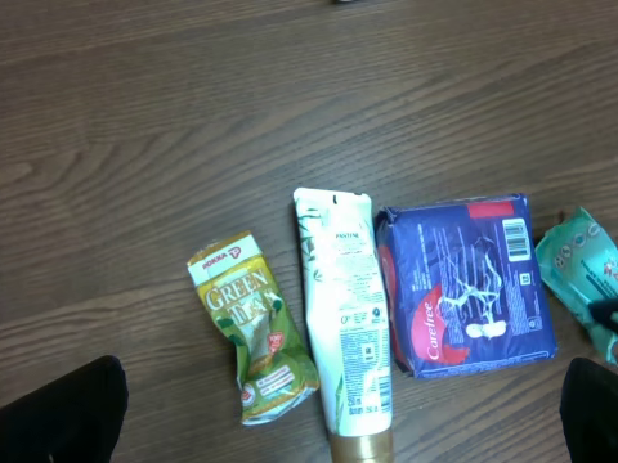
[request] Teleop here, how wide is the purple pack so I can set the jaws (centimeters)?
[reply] Roughly 11.7 centimeters.
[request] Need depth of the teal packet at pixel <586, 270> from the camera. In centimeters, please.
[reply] The teal packet at pixel <586, 270> sits about 33.1 centimeters away.
